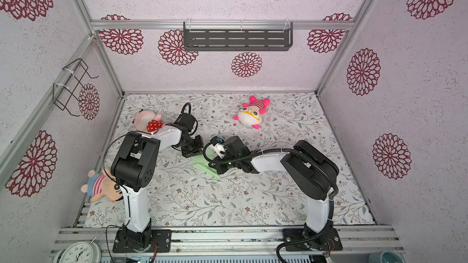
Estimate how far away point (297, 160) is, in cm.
53.3
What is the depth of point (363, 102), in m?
0.932
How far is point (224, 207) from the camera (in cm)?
83.4
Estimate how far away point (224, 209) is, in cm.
83.0
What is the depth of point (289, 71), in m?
1.182
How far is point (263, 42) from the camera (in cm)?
95.9
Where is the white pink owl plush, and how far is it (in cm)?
(250, 115), 103.0 cm
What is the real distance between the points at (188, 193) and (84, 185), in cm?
40.3
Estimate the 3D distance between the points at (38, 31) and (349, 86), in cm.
129.7
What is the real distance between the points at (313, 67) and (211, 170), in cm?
79.7
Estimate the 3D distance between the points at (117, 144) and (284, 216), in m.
0.806
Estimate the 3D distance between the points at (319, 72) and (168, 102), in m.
0.869
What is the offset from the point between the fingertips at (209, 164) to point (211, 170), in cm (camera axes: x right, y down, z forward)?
1.0, 1.9, -2.6
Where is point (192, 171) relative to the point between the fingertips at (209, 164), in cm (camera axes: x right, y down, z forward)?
-7.3, 2.6, -1.8
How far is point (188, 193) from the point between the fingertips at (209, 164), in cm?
15.3
